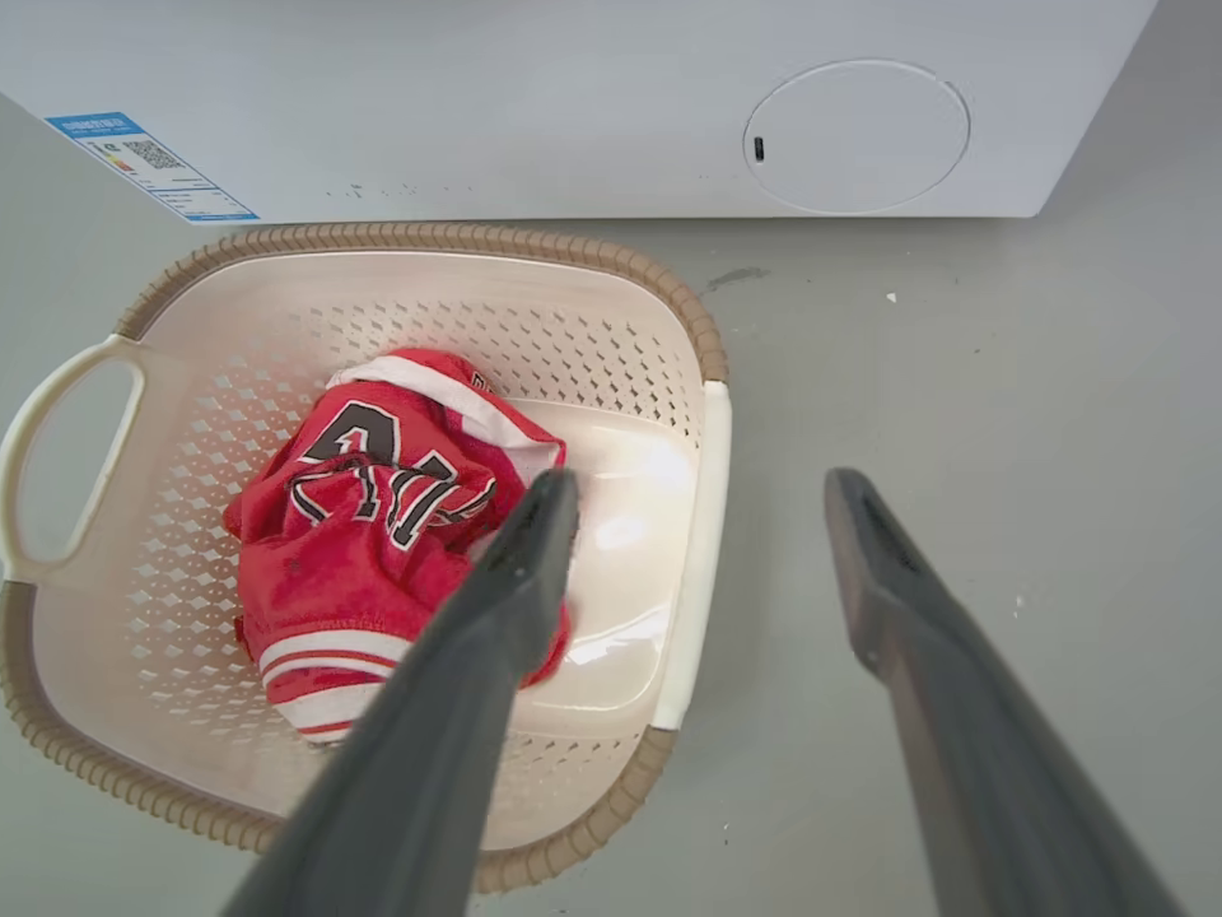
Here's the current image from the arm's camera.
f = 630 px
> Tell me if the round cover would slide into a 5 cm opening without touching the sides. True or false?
False.
